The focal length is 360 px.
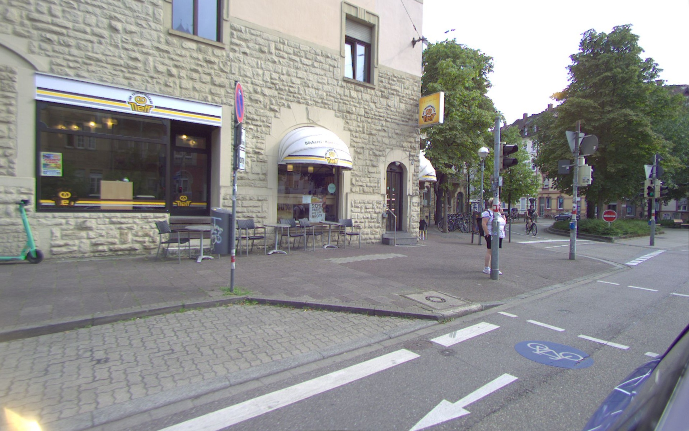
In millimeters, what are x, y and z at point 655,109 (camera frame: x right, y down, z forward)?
(19844, -6186, 22375)

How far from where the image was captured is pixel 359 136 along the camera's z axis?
11550 mm

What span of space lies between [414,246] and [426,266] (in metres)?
3.34

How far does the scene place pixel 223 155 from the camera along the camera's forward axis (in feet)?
29.6

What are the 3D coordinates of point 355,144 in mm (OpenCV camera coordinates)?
(492, -2063, 11458)

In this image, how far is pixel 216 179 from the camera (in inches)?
369

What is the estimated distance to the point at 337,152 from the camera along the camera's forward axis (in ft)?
32.1

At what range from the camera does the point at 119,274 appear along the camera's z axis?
20.6ft

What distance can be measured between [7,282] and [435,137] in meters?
16.5

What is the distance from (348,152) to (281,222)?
2.70 m

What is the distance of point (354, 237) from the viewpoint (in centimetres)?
1149

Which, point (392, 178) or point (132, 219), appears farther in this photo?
point (392, 178)

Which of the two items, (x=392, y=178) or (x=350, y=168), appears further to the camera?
(x=392, y=178)

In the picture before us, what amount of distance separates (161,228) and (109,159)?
6476mm

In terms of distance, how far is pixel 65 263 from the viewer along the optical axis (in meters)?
6.90

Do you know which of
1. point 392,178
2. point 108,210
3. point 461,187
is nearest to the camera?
point 108,210

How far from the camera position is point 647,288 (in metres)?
7.08

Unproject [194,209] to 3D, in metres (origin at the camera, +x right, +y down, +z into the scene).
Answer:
(-3.91, -0.03, 9.58)

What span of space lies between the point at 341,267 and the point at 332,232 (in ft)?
11.0

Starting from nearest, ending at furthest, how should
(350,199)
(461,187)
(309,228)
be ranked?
(309,228) < (350,199) < (461,187)

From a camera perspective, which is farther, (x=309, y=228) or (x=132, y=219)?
(x=309, y=228)

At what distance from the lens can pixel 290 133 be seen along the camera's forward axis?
32.9 ft

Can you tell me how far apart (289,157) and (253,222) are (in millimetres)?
1908
